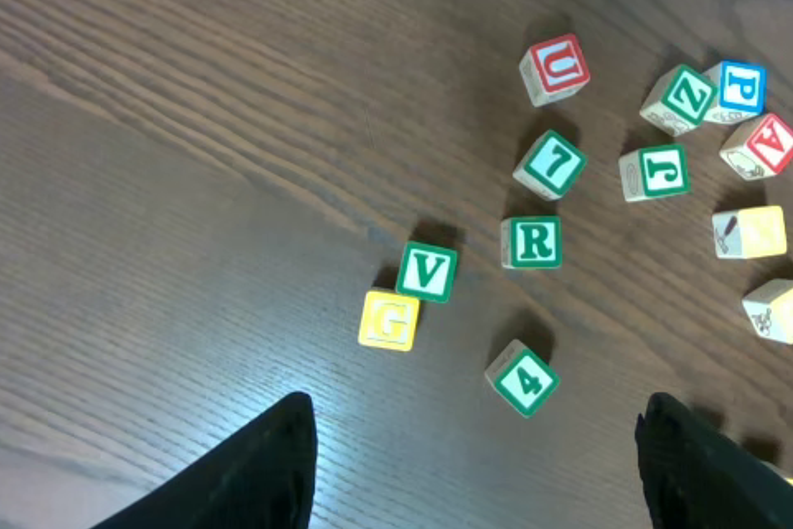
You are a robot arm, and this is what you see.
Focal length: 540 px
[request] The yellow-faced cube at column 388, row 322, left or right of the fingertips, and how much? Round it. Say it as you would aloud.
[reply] Left by five centimetres
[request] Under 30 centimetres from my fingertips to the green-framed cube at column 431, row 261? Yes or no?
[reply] Yes
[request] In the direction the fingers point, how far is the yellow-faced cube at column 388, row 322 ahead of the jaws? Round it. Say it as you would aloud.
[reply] Eighteen centimetres
